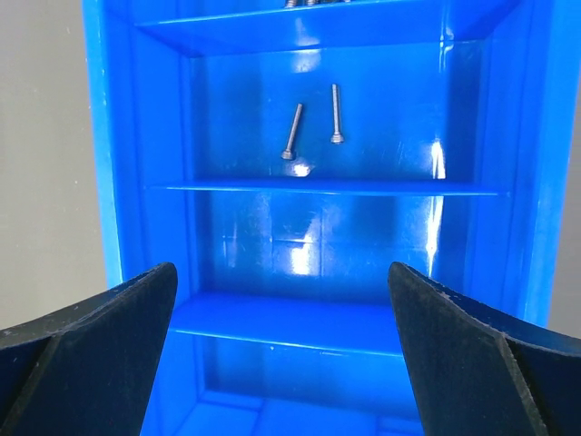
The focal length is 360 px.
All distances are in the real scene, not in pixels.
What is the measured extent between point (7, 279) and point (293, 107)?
28.8 cm

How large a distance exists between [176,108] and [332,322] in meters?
0.161

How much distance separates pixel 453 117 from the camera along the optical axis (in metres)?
0.205

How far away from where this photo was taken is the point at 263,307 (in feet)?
0.766

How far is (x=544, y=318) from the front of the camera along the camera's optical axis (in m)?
0.138

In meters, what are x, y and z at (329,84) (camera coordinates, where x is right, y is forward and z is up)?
(0.024, 0.217, 0.084)

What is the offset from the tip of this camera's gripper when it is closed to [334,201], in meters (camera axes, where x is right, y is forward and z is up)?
(0.032, 0.080, 0.033)

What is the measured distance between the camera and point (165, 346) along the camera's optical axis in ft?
0.714

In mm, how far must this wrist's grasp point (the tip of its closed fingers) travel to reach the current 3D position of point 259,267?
102

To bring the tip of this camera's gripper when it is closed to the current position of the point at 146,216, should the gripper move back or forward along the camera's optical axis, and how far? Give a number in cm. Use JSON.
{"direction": "forward", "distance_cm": 4.5}

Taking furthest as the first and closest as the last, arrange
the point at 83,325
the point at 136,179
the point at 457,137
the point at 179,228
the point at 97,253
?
the point at 97,253
the point at 179,228
the point at 457,137
the point at 136,179
the point at 83,325

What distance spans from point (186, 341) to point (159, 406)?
0.043m

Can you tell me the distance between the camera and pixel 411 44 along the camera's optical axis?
202 millimetres

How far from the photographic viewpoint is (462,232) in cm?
21.5

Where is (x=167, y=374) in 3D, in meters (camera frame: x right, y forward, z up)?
(-0.077, 0.221, -0.096)

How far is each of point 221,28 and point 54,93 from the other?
0.534 ft

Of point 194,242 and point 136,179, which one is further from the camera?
point 194,242

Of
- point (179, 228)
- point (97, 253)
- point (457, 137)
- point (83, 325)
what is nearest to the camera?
point (83, 325)

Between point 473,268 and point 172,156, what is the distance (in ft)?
0.626

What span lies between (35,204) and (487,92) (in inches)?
13.06

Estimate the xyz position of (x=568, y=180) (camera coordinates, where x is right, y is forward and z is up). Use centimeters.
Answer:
(16.0, 20.1, 2.3)

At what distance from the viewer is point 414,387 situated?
0.120 m

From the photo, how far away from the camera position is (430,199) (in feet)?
0.708

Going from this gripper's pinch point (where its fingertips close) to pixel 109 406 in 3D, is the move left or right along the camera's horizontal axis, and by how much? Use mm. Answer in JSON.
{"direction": "left", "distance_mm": 44}

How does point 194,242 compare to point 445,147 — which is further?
point 194,242

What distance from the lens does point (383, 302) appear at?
23.3cm

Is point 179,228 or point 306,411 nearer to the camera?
point 179,228
